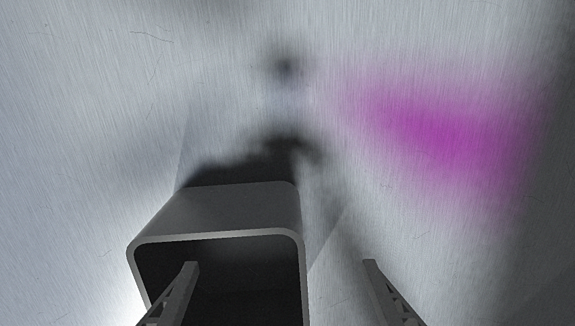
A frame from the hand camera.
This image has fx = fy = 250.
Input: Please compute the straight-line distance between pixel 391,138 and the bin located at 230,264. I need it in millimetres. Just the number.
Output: 167
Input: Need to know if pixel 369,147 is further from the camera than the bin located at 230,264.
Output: no
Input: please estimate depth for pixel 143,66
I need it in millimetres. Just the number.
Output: 159
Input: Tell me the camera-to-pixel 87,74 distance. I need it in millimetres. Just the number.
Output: 160
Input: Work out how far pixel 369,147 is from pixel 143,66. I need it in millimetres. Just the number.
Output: 163
